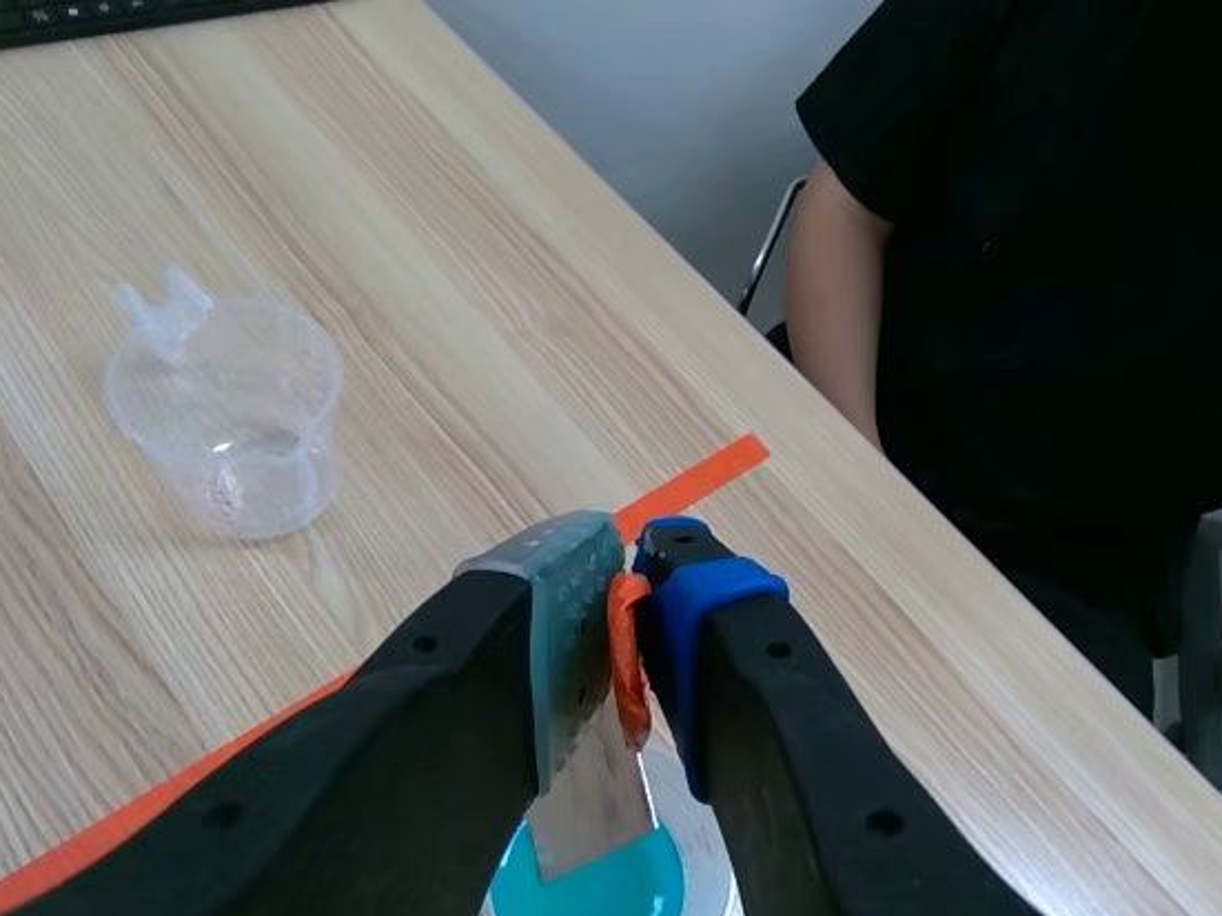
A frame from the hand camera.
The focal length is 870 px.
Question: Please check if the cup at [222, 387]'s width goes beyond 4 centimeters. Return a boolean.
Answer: true

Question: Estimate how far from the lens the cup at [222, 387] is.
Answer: roughly 422 millimeters

